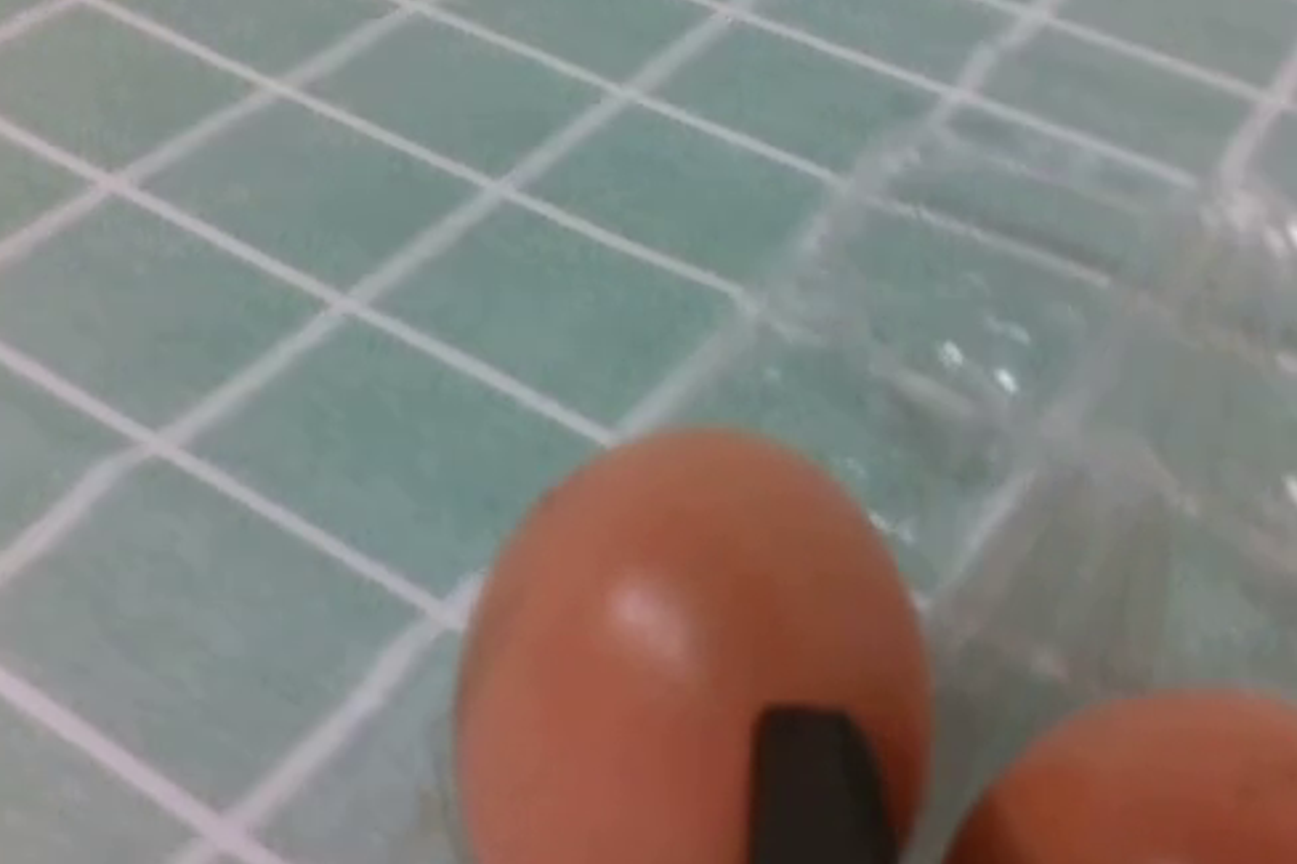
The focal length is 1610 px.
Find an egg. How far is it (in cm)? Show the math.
Position in the image: (697, 583)
Edges: (469, 854), (886, 547)
Span in the image = sqrt((886 - 469)**2 + (854 - 547)**2) = 518 px
Actual span ~ 4.7 cm
Distance from the camera = focal length * actual span / span in the image = 1610 * 4.7 / 518 = 14.6 cm
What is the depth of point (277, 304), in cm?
24.4
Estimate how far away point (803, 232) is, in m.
0.269
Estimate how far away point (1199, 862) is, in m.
0.120
